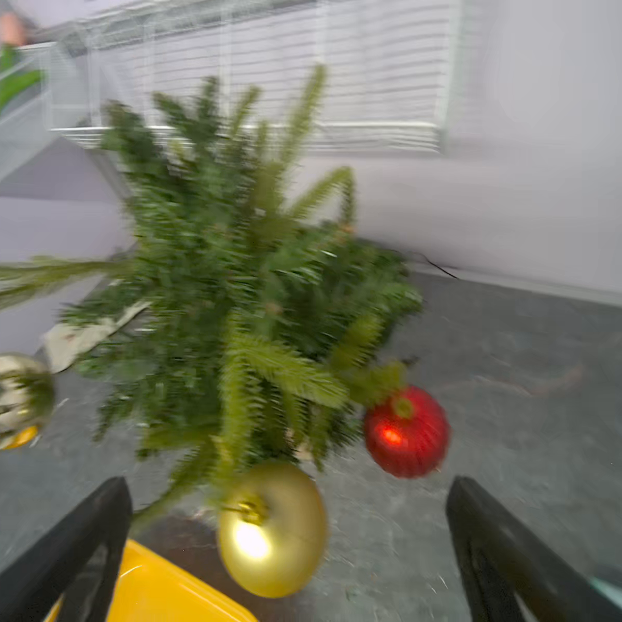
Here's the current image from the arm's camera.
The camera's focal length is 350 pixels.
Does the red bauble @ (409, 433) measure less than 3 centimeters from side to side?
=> no
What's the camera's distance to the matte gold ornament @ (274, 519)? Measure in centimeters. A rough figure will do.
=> 17 centimeters
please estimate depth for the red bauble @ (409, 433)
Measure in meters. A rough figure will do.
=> 0.21 meters
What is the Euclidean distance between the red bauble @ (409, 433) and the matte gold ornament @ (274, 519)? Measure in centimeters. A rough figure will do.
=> 10 centimeters
